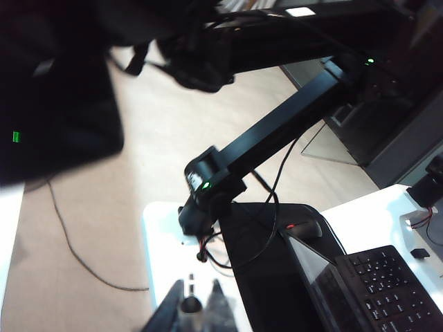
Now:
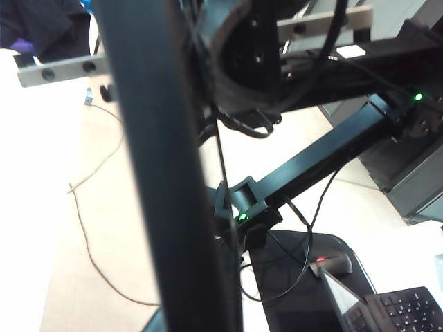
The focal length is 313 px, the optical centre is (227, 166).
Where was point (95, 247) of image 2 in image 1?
[75, 239]
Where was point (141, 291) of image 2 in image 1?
[126, 279]
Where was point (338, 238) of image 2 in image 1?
[309, 207]
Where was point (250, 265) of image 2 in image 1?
[220, 234]
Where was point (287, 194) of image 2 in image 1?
[250, 163]
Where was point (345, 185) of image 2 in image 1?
[324, 161]
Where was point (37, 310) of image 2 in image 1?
[0, 289]
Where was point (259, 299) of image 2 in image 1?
[229, 266]
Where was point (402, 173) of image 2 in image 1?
[379, 147]
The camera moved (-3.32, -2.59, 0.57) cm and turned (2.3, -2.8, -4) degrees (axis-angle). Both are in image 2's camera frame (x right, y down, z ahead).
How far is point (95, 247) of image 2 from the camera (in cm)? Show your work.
Same point in image 1: (75, 239)
Lens distortion: small
Without the rotation = (75, 239) rotated by (-2.3, 2.8, 4) degrees = (87, 240)
Shift in x = 87 − 95 = -8 px, too small to triangulate
Depth ≈ 125.4 cm
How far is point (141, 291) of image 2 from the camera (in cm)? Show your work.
Same point in image 1: (126, 279)
Lens distortion: small
Without the rotation = (126, 279) rotated by (-2.3, 2.8, 4) degrees = (133, 285)
Shift in x = 133 − 141 = -8 px, too small to triangulate
Depth ≈ 122.1 cm
